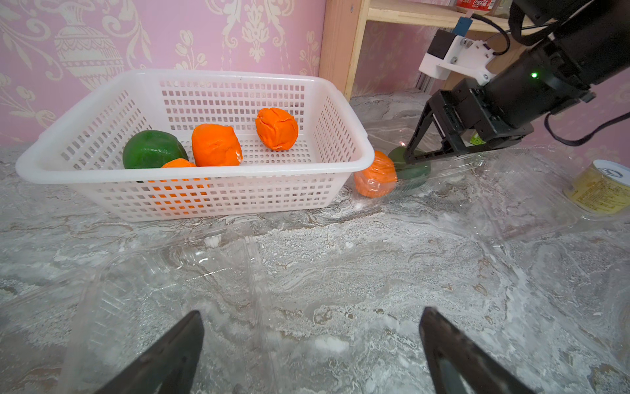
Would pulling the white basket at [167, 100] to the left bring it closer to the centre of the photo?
No

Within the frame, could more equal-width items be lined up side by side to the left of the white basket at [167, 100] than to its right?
No

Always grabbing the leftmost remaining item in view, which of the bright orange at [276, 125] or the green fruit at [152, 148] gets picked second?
The bright orange

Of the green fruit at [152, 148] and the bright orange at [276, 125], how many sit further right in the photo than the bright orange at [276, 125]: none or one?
None

